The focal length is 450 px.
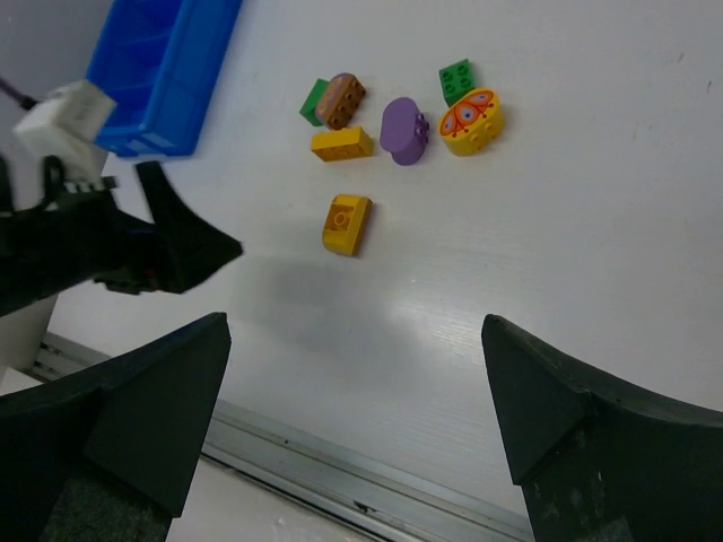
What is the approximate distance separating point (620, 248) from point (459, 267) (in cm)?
13.5

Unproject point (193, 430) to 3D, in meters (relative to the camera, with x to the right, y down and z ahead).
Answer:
(-0.049, 0.045, 0.121)

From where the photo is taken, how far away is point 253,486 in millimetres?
451

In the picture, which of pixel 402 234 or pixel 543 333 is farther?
pixel 402 234

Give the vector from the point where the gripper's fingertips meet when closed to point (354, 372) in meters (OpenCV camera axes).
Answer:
(-0.011, 0.084, 0.290)

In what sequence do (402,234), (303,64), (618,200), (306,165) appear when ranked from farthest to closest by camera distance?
1. (303,64)
2. (306,165)
3. (402,234)
4. (618,200)

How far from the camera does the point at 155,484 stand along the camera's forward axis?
0.100 metres

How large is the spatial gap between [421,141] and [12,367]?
74.6cm

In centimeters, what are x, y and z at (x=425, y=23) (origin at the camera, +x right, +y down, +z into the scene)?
(6.3, -28.4, 51.1)

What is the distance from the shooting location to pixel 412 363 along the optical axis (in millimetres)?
414

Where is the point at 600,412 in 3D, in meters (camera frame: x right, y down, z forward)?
(0.038, 0.024, 0.074)

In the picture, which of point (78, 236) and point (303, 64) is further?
point (303, 64)

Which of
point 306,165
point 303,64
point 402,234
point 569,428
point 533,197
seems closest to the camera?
point 569,428

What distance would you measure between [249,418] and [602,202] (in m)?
0.412

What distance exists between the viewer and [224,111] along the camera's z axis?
0.640m

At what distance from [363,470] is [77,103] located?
1.231 ft

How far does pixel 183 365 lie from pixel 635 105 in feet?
1.374

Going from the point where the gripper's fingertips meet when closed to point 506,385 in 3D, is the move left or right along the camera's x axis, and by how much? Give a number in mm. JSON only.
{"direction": "right", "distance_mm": 43}

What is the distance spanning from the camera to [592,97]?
39.9cm

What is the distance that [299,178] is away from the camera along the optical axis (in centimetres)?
53.8

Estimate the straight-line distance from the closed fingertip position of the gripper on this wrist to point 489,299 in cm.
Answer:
27.1

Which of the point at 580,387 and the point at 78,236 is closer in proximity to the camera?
the point at 580,387

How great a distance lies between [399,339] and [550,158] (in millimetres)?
218

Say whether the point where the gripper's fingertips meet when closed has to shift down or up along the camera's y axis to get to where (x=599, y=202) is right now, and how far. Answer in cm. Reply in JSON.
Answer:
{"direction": "up", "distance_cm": 7.5}

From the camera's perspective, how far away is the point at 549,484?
9.3 centimetres

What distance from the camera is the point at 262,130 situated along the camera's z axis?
0.591 metres

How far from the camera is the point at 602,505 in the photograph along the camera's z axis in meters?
0.073
